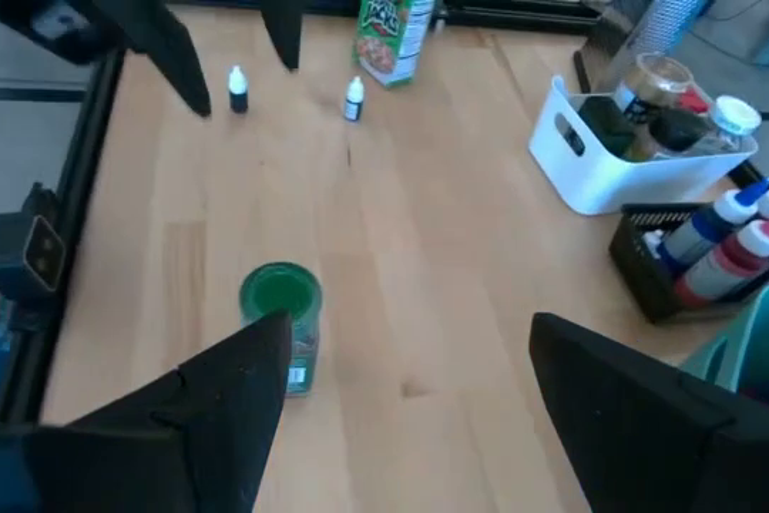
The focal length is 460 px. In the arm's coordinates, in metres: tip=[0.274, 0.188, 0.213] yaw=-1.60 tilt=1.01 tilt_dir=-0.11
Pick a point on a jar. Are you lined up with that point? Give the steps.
Jar: at (279, 288)
Where the gripper would land if lowered straight down: (342, 500)
Offset right in the image ≈ -0.045 m
Offset up in the image ≈ 0.085 m
Image right, in the arm's axes = (cos(yaw), sin(yaw)) = (cos(-1.60), sin(-1.60)) = (-0.029, -1.000)
Image up, in the arm's axes = (-sin(yaw), cos(yaw)) = (1.000, -0.029)
Move = offset right · image right + offset up · image up = -0.045 · (-0.029, -1.000) + 0.085 · (1.000, -0.029) = (0.086, 0.043) m
Target = tip + move = (0.274, 0.188) + (0.086, 0.043) = (0.360, 0.231) m
Length of the move = √(0.086² + 0.043²) = 0.096 m
Lined up (within 0.02 m)? 0.096 ≥ 0.02, so no
